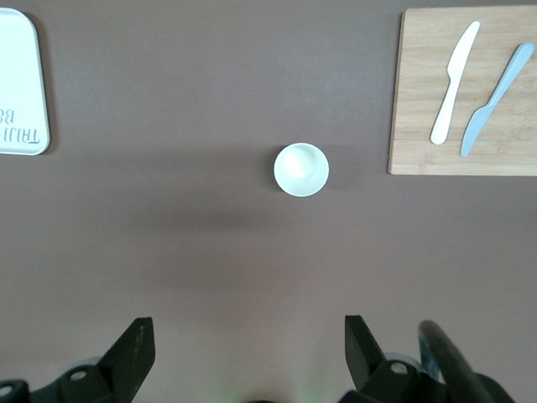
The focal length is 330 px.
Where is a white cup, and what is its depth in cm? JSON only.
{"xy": [300, 165], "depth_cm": 52.4}
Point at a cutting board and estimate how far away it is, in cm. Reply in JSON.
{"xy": [504, 150], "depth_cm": 50.2}
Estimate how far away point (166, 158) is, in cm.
54.4
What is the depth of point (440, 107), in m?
0.49
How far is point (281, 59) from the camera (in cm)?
49.6
